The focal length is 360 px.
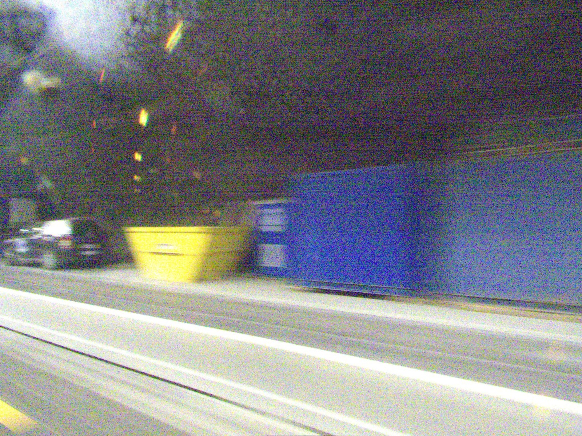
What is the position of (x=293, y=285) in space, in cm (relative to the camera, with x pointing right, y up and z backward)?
(5, -156, -850)

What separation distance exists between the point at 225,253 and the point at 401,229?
5440 millimetres

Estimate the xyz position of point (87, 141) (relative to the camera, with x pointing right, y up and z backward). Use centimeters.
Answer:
(-901, 324, -1624)

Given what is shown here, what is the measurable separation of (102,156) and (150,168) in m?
2.83

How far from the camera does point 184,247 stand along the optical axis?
32.7 feet

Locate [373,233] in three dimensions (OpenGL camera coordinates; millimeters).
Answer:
(1736, -302, -7408)

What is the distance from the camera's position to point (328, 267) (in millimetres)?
7995

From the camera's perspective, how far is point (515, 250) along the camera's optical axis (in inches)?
237

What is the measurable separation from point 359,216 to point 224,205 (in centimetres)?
738

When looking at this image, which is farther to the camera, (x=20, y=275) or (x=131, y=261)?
(x=131, y=261)

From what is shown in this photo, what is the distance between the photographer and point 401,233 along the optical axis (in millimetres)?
7088

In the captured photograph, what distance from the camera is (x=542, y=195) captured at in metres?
5.80

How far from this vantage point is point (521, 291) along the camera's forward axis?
19.3 ft

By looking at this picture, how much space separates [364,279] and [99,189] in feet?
51.4

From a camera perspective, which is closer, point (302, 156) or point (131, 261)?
point (302, 156)

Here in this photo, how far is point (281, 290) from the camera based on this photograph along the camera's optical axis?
341 inches

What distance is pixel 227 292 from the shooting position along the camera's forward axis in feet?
27.8

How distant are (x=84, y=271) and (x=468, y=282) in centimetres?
1237

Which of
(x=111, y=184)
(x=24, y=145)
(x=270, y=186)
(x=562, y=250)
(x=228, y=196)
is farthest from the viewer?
(x=24, y=145)

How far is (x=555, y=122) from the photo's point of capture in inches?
229

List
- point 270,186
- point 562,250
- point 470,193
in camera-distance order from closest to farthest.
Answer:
point 562,250, point 470,193, point 270,186

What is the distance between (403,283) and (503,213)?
219 cm

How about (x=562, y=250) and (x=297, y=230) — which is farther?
(x=297, y=230)
